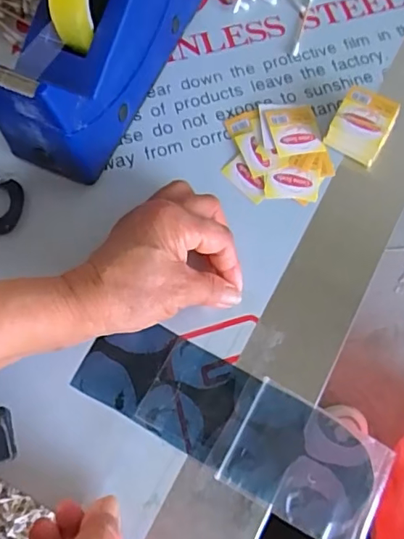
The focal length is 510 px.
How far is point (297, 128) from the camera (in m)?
0.40
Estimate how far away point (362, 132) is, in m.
0.38
